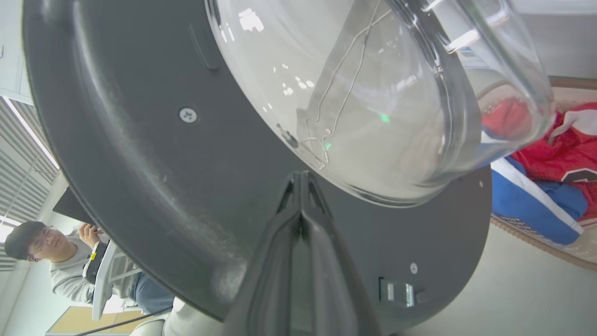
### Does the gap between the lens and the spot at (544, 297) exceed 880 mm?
Nope.

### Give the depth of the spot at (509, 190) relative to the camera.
Roughly 371 mm from the viewpoint.

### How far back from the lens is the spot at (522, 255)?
The camera is 429 mm from the spot at (522, 255).

